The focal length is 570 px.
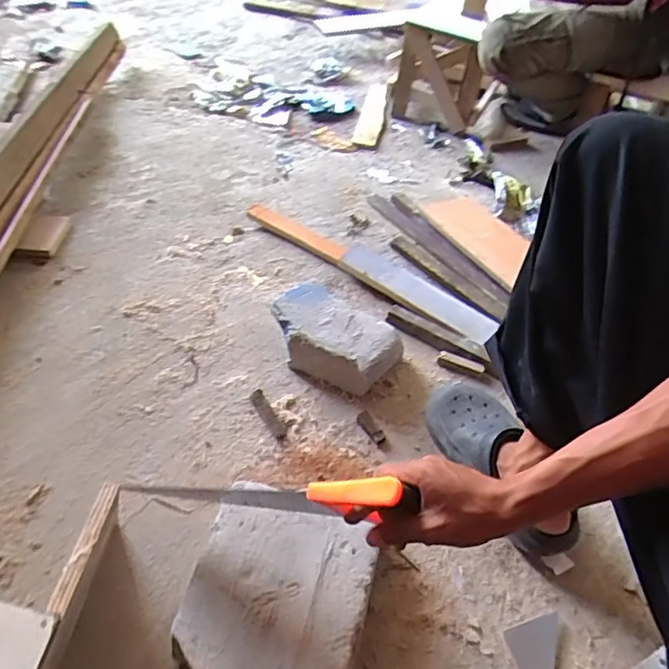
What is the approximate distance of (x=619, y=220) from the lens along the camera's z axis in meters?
0.496

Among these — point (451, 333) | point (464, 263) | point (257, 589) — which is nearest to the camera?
point (257, 589)

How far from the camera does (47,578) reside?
70.2 centimetres

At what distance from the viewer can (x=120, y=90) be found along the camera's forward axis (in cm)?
165.3

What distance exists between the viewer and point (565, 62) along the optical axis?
1454 millimetres

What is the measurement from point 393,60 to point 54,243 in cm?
135.3

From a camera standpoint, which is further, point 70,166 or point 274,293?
point 70,166

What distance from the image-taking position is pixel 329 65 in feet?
6.710

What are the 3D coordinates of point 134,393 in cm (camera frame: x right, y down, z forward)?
(-31.2, 9.1, 89.3)

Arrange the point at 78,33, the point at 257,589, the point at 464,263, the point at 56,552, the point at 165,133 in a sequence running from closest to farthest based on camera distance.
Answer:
the point at 257,589
the point at 56,552
the point at 464,263
the point at 165,133
the point at 78,33

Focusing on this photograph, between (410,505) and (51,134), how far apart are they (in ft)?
3.948

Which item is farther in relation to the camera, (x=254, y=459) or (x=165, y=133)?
(x=165, y=133)

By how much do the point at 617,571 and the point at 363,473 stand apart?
357mm

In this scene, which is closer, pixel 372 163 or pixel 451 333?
pixel 451 333

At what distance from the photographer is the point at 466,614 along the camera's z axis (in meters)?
0.708

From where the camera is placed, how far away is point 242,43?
2207 millimetres

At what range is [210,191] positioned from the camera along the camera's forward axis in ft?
4.313

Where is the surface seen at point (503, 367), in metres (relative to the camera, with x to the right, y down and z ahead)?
(0.213, 0.042, 0.722)

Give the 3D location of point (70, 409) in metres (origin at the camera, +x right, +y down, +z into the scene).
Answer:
(-0.401, 0.114, 0.870)

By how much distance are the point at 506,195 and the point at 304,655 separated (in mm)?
1052

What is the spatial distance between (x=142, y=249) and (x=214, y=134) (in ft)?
1.633

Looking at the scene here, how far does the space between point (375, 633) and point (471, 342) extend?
1.630 ft

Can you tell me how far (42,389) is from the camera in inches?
35.24
